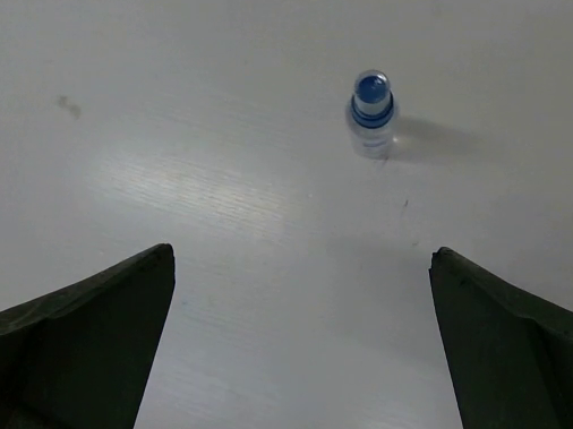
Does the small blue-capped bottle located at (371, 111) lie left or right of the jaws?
right
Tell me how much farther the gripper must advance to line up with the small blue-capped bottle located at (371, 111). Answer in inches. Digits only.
3.7
